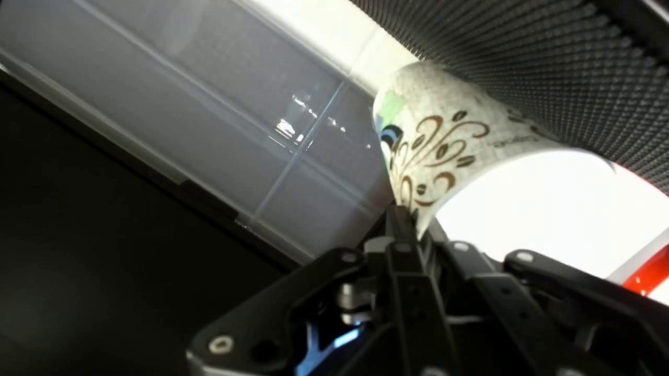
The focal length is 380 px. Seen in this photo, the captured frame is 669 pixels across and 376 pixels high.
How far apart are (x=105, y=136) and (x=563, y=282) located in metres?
0.498

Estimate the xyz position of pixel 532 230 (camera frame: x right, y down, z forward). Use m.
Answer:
(0.101, 0.021, 0.197)

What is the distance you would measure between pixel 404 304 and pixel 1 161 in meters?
0.493

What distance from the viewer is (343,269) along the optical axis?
0.113 meters

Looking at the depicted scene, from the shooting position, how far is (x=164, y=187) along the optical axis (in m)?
0.445

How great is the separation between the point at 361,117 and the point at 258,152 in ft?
0.430

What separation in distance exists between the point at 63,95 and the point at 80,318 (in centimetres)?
26.0

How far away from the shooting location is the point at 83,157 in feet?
1.387

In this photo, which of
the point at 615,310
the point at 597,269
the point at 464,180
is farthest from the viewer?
the point at 597,269

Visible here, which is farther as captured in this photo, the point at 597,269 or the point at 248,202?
the point at 248,202

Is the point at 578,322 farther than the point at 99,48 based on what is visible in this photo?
No

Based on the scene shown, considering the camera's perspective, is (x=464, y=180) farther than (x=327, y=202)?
No

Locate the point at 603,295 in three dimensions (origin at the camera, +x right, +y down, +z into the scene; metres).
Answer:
(0.070, 0.028, 0.101)

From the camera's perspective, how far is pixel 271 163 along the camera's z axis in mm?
468

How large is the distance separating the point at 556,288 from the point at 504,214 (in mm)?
100

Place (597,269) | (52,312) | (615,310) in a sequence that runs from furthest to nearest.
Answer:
(52,312) → (597,269) → (615,310)

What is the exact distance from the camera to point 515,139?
14.5cm

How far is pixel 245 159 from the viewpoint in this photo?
0.469 metres

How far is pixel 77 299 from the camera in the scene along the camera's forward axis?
1.364ft

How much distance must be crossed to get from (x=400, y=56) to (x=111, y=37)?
32.6cm

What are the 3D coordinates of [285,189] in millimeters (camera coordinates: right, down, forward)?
(-63, 0, 477)

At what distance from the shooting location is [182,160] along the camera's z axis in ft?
1.555

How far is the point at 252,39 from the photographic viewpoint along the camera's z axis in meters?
0.418
